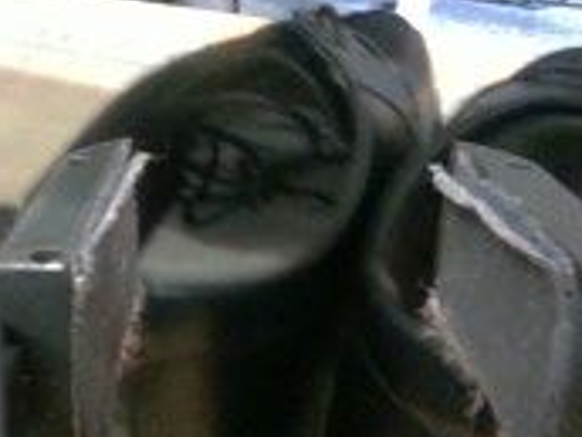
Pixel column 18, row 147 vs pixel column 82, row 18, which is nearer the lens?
Pixel column 18, row 147
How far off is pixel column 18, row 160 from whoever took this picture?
12.8 inches
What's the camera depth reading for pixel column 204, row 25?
16.8 inches
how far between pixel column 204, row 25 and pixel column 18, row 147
5.7 inches
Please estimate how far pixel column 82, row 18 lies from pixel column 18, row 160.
5.6 inches
